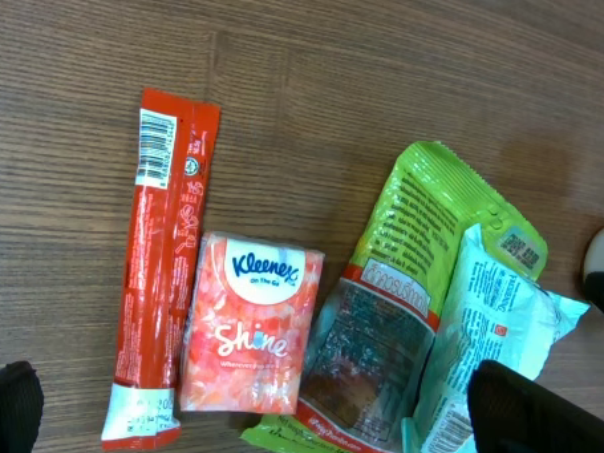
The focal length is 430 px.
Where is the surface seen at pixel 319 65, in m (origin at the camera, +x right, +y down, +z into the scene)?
(0.008, -0.081, 0.219)

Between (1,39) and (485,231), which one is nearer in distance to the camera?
(1,39)

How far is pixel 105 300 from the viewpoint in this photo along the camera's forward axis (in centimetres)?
17.8

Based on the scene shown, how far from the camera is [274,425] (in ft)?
0.68

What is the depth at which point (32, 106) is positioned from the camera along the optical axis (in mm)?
161

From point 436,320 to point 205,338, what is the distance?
12.2cm

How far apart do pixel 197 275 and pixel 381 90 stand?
0.461ft

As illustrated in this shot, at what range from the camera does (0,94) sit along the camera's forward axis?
15.6 centimetres

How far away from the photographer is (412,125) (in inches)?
9.75

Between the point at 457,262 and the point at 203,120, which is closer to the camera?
the point at 203,120

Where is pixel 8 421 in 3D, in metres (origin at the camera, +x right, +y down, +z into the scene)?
(-0.057, 0.038, 0.077)

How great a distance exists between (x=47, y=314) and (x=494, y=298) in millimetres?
210

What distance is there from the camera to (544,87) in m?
0.29

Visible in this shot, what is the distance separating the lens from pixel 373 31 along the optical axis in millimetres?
232

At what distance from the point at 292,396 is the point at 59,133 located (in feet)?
0.49

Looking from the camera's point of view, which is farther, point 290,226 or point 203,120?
point 290,226

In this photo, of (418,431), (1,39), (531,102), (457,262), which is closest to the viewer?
(1,39)

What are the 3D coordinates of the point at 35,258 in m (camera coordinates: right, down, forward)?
(-0.109, 0.013, 0.164)

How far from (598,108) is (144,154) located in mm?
312

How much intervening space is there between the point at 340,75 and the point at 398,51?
0.04 metres

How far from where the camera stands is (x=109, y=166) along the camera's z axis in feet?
0.58

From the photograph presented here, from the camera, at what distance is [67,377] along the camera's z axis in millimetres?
172

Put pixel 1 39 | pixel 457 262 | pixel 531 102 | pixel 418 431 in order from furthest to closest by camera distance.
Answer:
pixel 531 102 → pixel 457 262 → pixel 418 431 → pixel 1 39
